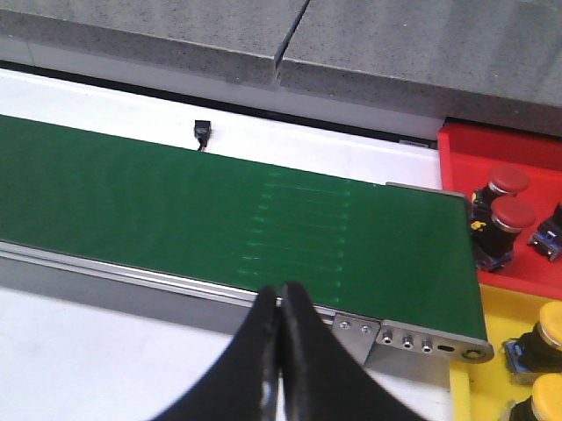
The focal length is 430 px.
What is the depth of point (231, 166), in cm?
42.3
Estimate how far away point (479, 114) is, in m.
0.527
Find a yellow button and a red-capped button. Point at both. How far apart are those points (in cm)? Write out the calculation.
Yellow button: pixel (551, 311), depth ~ 32.1 cm
Red-capped button: pixel (510, 210), depth ~ 39.4 cm
Offset across the image ~ 7.4 cm
Depth offset = 39.4 - 32.1 = 7.3 cm
Distance = sqrt(offset across the image**2 + depth offset**2) = sqrt(7.4**2 + 7.3**2) = 10.4 cm
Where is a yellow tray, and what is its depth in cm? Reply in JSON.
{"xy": [483, 390], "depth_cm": 35.3}
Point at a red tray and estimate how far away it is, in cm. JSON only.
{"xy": [471, 149], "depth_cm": 56.7}
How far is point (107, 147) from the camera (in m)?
0.431
